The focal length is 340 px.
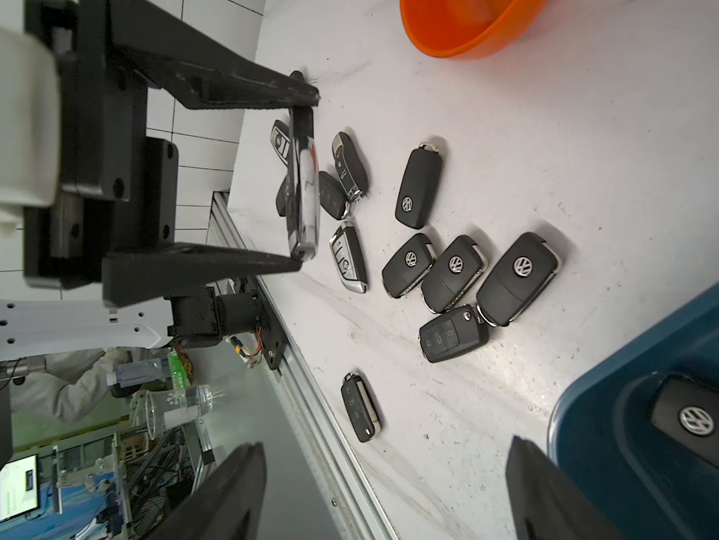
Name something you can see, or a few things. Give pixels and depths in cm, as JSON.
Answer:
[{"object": "held key", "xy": [303, 188], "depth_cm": 16.5}]

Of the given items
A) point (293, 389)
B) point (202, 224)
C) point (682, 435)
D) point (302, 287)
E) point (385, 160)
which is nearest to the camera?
point (682, 435)

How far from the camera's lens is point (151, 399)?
32.43 inches

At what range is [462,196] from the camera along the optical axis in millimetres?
281

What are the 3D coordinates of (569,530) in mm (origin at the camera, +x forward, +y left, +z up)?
(65, -41, -48)

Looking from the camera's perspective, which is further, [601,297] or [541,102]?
[541,102]

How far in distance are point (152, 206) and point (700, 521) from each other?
326mm

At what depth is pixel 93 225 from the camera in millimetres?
152

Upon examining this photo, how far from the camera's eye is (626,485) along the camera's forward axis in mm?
185

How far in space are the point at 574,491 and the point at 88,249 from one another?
18.6cm

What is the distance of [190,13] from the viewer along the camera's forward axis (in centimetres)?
57.2

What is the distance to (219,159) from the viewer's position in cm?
72.7

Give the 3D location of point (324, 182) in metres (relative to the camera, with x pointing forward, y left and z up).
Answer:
(0.407, 0.040, 0.096)

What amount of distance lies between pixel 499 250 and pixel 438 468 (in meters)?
0.197

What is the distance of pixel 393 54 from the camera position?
334 mm

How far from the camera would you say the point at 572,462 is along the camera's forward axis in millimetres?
176

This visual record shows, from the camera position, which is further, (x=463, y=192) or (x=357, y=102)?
(x=357, y=102)

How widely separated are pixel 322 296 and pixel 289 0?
38.8cm
